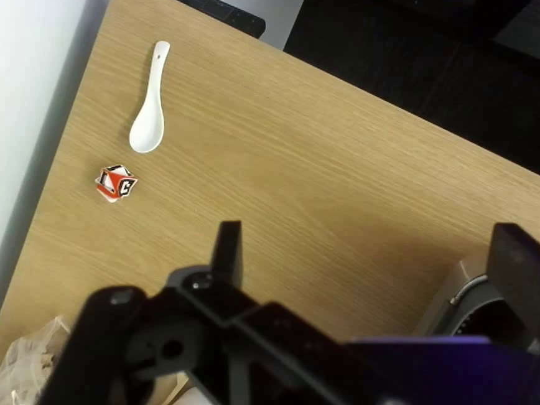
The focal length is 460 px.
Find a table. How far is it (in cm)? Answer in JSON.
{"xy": [321, 162], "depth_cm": 53.5}
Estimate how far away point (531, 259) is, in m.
0.134
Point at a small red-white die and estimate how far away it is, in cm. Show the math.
Pixel: (116, 183)
Edges: (103, 168), (127, 195)
Span in pixels = √((127 − 103)² + (195 − 168)²) = 36 px
Actual span ≈ 4.5 cm
Depth = focal length × actual span ÷ span in pixels = 460 × 4.5 ÷ 36 = 57.5 cm
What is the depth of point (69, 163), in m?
0.622
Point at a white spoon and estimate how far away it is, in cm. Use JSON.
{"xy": [150, 112], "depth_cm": 57.0}
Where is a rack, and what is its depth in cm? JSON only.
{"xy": [472, 297], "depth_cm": 37.2}
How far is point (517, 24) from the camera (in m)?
1.103
